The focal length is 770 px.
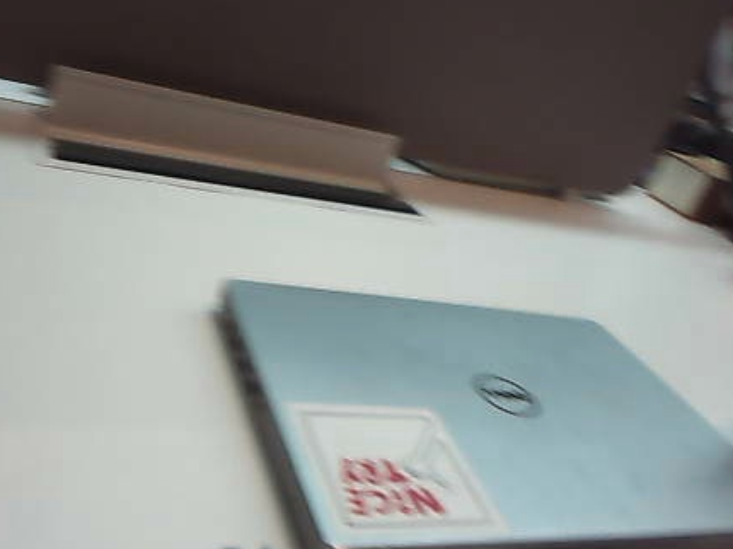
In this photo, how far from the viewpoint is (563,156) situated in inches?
40.26

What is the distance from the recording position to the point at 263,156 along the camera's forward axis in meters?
0.809

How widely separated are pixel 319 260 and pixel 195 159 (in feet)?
0.673

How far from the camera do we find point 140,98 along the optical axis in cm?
72.8

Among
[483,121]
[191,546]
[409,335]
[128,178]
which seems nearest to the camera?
[191,546]

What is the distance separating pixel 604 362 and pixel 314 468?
11.67 inches

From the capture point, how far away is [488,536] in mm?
365

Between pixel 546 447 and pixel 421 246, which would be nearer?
pixel 546 447

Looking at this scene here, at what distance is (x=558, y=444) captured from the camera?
0.458 m

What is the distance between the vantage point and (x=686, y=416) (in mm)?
549

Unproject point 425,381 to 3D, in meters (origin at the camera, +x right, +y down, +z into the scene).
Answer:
(0.035, 0.065, 0.471)

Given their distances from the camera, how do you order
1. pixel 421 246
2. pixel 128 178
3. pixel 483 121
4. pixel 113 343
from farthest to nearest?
pixel 483 121
pixel 421 246
pixel 128 178
pixel 113 343

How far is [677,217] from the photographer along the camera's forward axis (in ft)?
3.982

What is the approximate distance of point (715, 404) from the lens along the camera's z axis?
0.633 metres

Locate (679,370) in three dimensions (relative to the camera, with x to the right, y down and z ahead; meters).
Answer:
(0.263, 0.081, 0.672)

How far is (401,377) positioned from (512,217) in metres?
0.502

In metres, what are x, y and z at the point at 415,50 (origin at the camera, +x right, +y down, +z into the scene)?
(0.053, -0.245, 0.850)

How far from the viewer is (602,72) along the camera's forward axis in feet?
3.178

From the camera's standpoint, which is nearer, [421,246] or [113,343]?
[113,343]

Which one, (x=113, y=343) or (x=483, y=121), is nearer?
(x=113, y=343)

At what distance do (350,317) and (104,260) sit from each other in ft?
0.560

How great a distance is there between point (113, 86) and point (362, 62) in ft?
0.874

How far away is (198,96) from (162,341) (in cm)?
37.4
